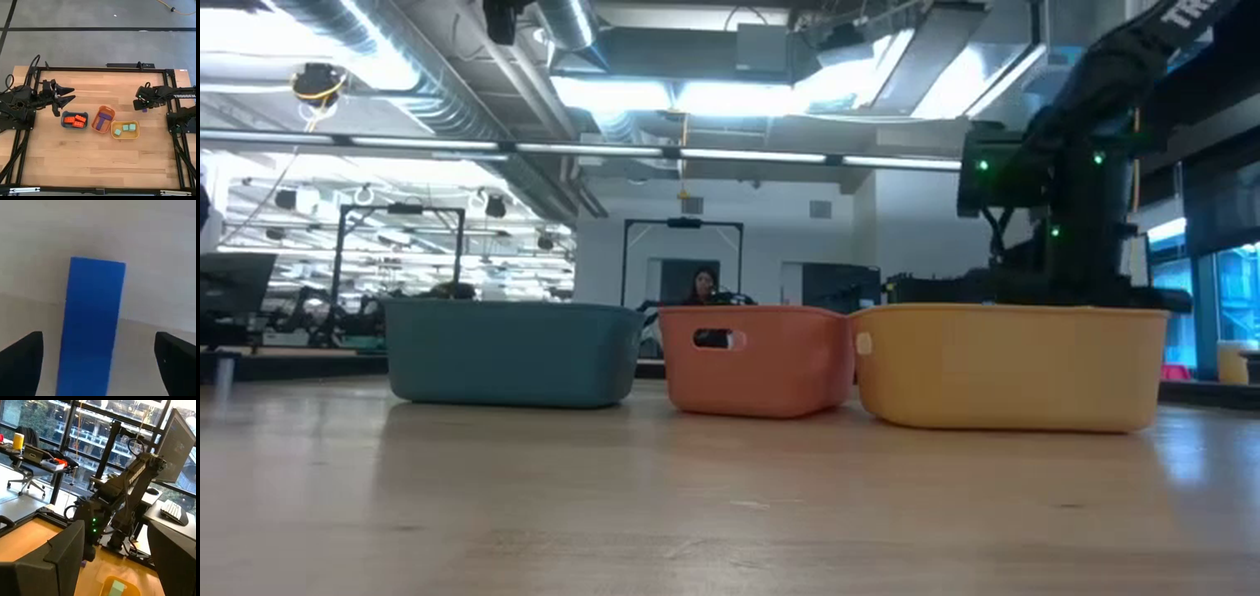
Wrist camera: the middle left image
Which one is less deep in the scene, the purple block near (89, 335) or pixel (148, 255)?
The purple block near (89, 335)
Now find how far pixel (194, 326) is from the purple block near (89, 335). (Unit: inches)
2.5 inches
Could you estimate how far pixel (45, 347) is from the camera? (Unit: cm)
12.5 centimetres
